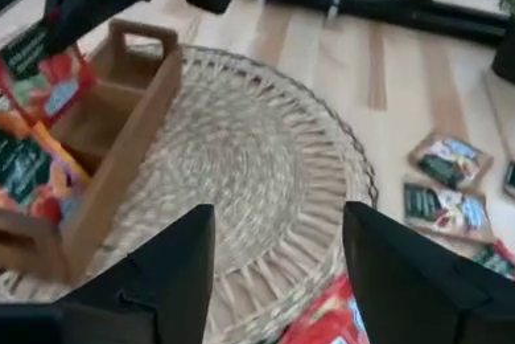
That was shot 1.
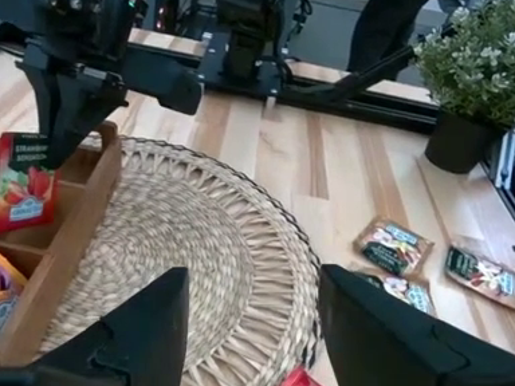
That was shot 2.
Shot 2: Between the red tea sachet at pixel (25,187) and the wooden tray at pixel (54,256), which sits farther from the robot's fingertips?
The red tea sachet.
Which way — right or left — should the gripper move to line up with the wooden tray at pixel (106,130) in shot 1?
Left.
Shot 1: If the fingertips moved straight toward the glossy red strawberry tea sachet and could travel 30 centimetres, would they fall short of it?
No.
